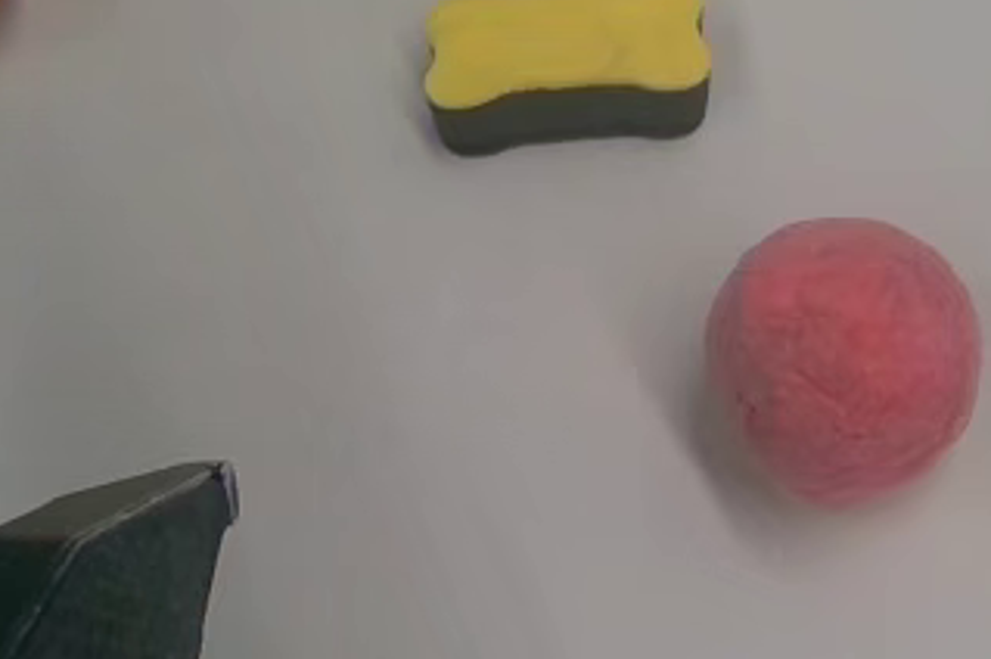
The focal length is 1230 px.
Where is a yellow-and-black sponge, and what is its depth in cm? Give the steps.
Location: (582, 60)
Edges: (428, 78), (706, 52)
Apparent span = sqrt((706 - 428)^2 + (78 - 52)^2) = 279 px
True span ≈ 6.9 cm
Depth = focal length * true span / apparent span = 1230 * 6.9 / 279 = 30.4 cm
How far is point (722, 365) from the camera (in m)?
0.246
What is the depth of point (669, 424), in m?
0.284
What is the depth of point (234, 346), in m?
0.305
